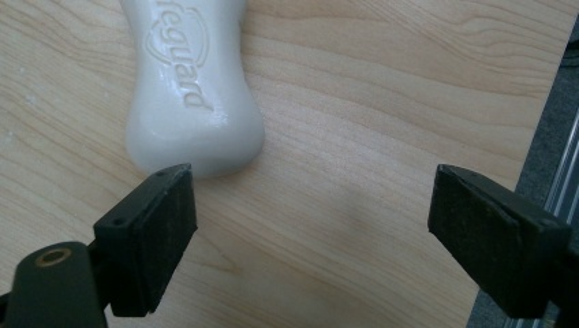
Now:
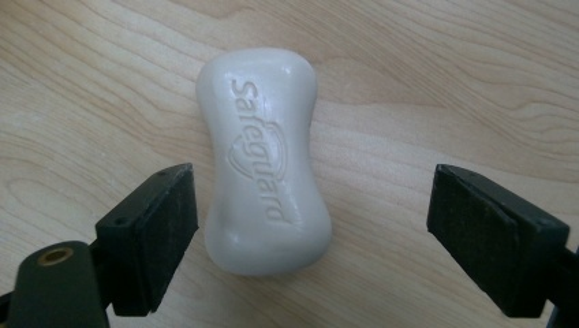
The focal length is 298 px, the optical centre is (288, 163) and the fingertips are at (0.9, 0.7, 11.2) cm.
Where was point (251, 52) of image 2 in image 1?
out of view
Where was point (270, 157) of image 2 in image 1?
[189, 42]
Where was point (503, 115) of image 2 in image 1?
[447, 29]
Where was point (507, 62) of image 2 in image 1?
out of view
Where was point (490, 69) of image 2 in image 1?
out of view
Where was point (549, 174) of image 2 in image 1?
[496, 87]
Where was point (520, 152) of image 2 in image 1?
[466, 66]
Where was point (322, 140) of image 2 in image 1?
[261, 53]
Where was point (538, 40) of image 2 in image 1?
out of view
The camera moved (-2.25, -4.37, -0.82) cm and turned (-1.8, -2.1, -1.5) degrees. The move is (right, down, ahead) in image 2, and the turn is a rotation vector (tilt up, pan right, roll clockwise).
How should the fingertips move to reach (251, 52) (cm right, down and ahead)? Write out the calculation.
Same point in image 1: out of view, so can't triangulate
Depth ≈ 11.9 cm
Right of the camera = (x − centre x) × depth ÷ focal length = (251 − 288) × 11.9 ÷ 298 = -1.5 cm
Down from the camera = (y − centre y) × depth ÷ focal length = (52 − 163) × 11.9 ÷ 298 = -4.4 cm
From the fingertips = (right, down, depth) − fingertips = (-1.5, -4.4, 11.9) − (0.9, 0.7, 11.2) = (-2.4, -5.1, 0.7) cm
Between the fingers? no
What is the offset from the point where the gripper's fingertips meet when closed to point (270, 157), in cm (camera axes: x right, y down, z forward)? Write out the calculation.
Same point in image 1: (189, 42)
Lens distortion: small
Corrected for the turn = (189, 42) rotated by (1.8, 2.1, 1.5) degrees = (203, 30)
Parallax in y = 30 − 157 = -127 px
Pixels from centre = 30 − 163 = -133 px
Depth = (focal length × move down − pixels from centre × move ahead) ÷ parallax = (298 × (-4.37) − (-133) × (-0.82)) ÷ (-127) = (-1302.26 − 109.06) ÷ (-127) = -1411.32 ÷ (-127) = 11.1 cm
Right of the camera = (x − centre x) × depth ÷ focal length = (270 − 288) × 11.1 ÷ 298 = -0.7 cm
Down from the camera = (y − centre y) × depth ÷ focal length = (157 − 163) × 11.1 ÷ 298 = -0.2 cm
From the fingertips = (right, down, depth) − fingertips = (-0.7, -0.2, 11.1) − (0.9, 0.7, 11.2) = (-1.6, -0.9, -0.1) cm
Between the fingers? yes
